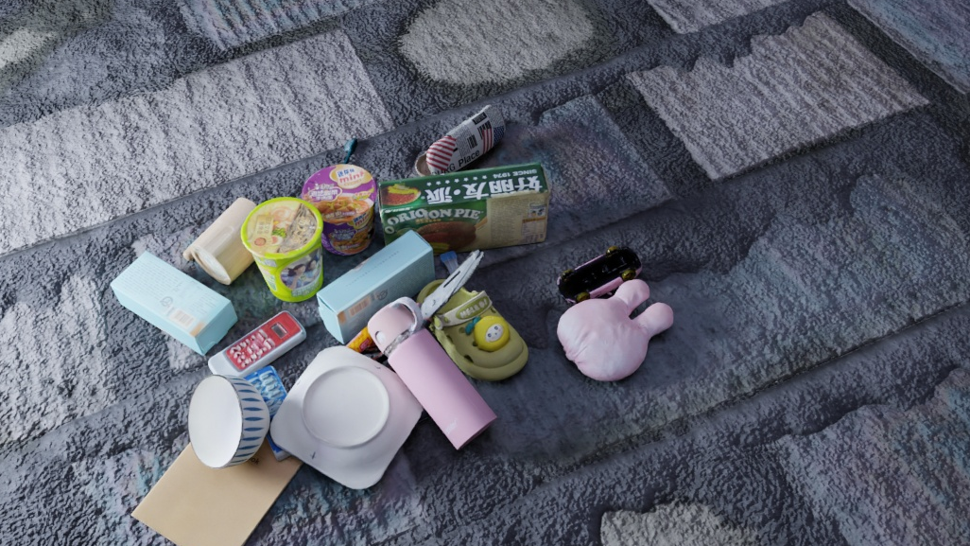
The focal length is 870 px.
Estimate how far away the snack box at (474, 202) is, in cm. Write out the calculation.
Edges: (380, 220), (550, 201)
Actual span parallel to the image plane ≈ 24.7 cm
Apparent span = sqrt((550 - 380)^2 + (220 - 201)^2) = 171 px
Depth = focal length * actual span / apparent span = 870 * 24.7 / 171 = 125.7 cm
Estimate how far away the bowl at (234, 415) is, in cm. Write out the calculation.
Edges: (222, 375), (222, 468)
Actual span parallel to the image plane ≈ 11.6 cm
Apparent span = 468 - 375 = 93 px
Depth = focal length * actual span / apparent span = 870 * 11.6 / 93 = 108.5 cm
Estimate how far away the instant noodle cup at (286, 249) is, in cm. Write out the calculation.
Edges: (286, 196), (286, 301)
Actual span parallel to the image plane ≈ 14.8 cm
Apparent span = 301 - 196 = 105 px
Depth = focal length * actual span / apparent span = 870 * 14.8 / 105 = 122.6 cm
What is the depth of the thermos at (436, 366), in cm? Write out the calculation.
Edges: (384, 306), (476, 436)
Actual span parallel to the image plane ≈ 20.1 cm
Apparent span = sqrt((476 - 384)^2 + (436 - 306)^2) = 159 px
Depth = focal length * actual span / apparent span = 870 * 20.1 / 159 = 110.0 cm
